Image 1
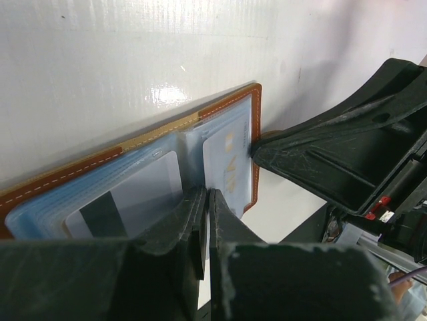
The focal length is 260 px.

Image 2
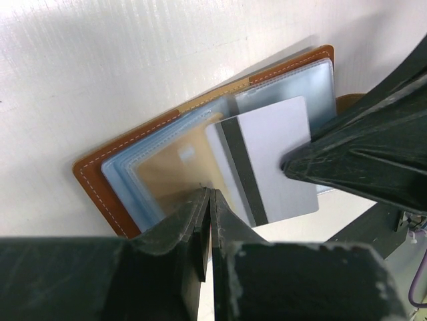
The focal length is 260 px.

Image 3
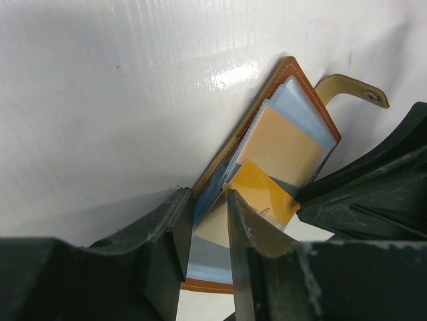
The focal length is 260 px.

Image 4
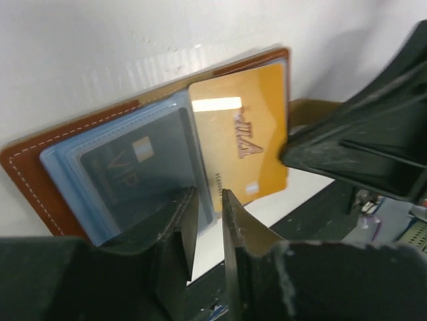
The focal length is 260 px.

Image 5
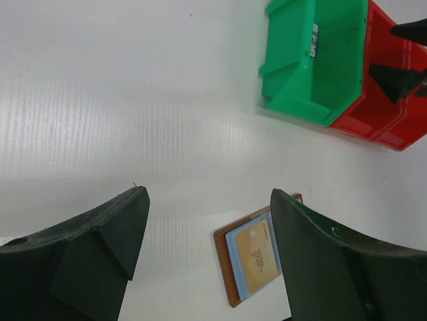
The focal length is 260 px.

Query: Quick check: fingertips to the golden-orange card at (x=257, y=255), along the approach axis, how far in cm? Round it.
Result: around 4 centimetres
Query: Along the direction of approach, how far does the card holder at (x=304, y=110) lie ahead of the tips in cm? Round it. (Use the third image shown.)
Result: around 5 centimetres
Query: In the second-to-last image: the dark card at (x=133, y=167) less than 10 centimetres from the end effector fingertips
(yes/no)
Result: yes
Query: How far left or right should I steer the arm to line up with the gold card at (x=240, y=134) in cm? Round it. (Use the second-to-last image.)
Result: right by 2 centimetres
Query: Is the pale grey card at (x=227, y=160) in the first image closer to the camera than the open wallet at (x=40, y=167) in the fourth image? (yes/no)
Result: no
